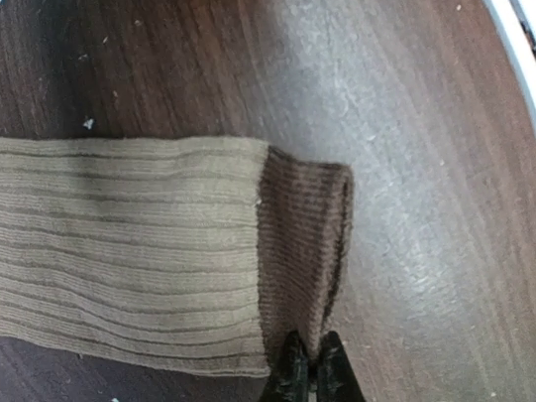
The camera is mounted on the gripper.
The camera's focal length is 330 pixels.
If objects are stored in an array ordered by image column, with index 0 at the left, which gets the last index: the brown knit cuff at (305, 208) or the tan ribbed sock at (175, 255)? Answer: the brown knit cuff
If the arm carries something sideways from the brown knit cuff to the tan ribbed sock at (175, 255), which direction does it move across the picture, right or left? Answer: left
